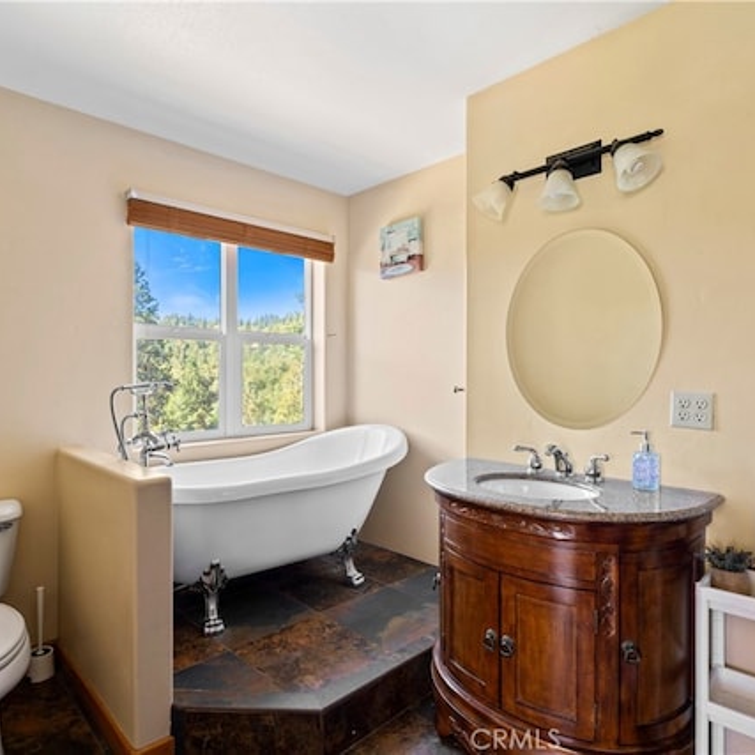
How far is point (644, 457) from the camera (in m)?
1.66
